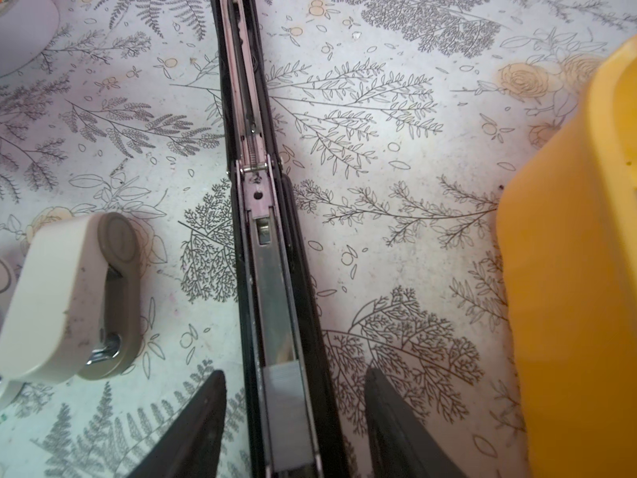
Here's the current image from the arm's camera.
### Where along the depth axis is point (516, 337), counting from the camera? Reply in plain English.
Roughly 11.7 centimeters from the viewpoint.

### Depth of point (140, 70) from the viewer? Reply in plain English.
Depth: 16.9 centimeters.

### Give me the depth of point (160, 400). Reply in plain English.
About 11.1 centimeters from the camera.

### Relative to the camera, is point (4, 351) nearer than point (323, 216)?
Yes.

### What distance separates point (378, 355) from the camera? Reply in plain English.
It's roughly 12.0 centimeters from the lens.

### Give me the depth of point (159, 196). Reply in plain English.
Estimated at 14.0 centimeters.

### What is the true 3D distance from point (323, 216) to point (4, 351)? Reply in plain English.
Somewhere around 12.8 centimeters.

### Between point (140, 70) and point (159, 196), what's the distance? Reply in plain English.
I get 9.6 centimeters.

